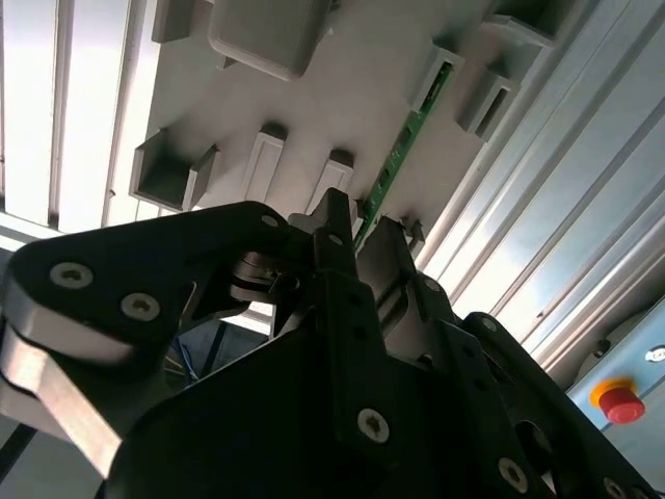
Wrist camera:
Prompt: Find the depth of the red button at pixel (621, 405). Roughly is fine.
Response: About 316 mm

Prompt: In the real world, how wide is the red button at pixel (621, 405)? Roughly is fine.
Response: About 26 mm

